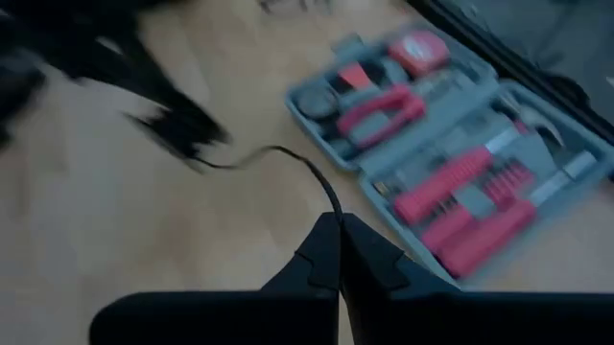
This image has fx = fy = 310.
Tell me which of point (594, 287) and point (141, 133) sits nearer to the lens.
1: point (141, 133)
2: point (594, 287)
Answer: 2
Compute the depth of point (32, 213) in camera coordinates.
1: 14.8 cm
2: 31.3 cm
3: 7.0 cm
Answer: 2
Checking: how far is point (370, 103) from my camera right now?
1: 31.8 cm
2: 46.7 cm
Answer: 1
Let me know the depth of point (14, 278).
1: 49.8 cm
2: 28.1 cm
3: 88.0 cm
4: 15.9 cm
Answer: 2
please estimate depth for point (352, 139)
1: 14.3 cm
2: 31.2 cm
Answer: 2
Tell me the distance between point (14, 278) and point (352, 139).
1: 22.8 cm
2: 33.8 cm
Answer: 2
